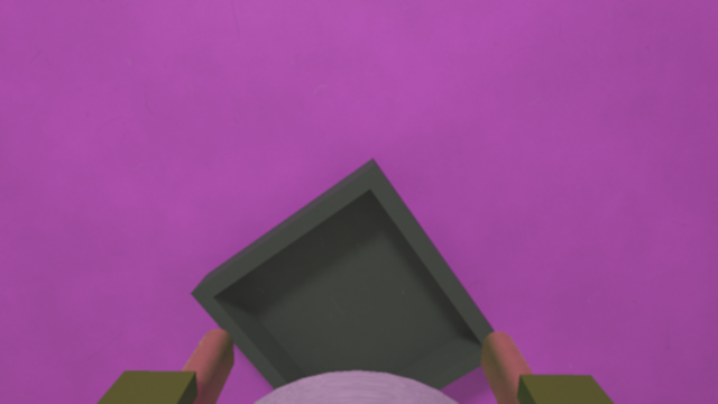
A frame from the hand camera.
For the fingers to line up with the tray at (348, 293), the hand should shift 6 mm to the left.
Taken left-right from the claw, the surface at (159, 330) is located 113 mm to the left.
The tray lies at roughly 234 mm from the camera.
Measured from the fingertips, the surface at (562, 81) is 160 mm away.
